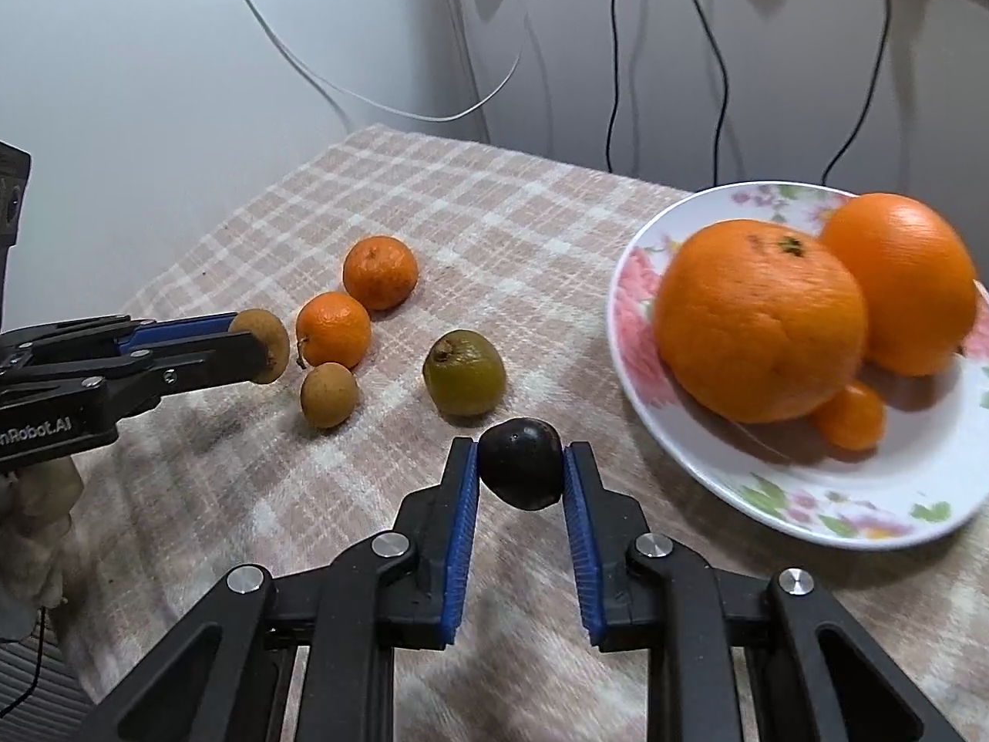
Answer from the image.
### After turning the printed photo 360 degrees, which side of the greenish fruit located at (x=463, y=372) is the brown fruit located at (x=267, y=341) on, right or left?
A. left
B. right
A

### If the greenish fruit located at (x=463, y=372) drifted to the left in the image and the brown fruit located at (x=267, y=341) didn't move, would the two get closer horizontally?
A. yes
B. no
A

